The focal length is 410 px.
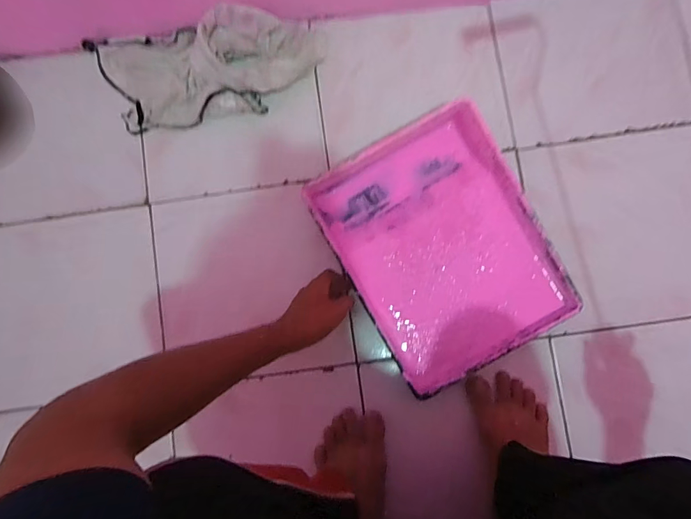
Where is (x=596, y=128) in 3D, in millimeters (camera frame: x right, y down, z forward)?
(400, -209, 648)

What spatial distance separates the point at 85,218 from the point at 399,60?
1.895 feet

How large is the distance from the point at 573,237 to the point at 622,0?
39.4 cm

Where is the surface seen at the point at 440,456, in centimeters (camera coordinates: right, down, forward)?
(13.9, 28.8, 59.6)

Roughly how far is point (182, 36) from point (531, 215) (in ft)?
2.067

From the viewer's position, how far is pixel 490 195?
61.2 centimetres

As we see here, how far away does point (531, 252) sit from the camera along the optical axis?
23.49 inches

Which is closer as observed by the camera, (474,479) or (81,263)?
(474,479)

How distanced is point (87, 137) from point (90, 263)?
0.250m

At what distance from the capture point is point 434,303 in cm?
61.2

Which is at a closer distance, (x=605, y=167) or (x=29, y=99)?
(x=605, y=167)

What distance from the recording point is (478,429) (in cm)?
60.0

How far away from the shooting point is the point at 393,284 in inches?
24.19

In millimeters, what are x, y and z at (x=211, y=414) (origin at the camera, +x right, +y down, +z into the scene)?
(-210, 242, 635)

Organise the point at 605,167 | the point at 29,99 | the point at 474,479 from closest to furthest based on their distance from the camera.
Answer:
the point at 474,479 → the point at 605,167 → the point at 29,99

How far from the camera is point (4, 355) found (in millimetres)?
662

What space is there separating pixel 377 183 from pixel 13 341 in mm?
653

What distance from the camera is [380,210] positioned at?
2.130 ft

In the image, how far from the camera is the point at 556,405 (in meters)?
0.621

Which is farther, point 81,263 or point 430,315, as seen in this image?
point 81,263

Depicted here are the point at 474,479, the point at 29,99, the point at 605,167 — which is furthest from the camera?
the point at 29,99

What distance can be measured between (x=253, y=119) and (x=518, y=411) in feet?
2.008

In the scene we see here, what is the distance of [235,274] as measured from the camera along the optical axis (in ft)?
2.153
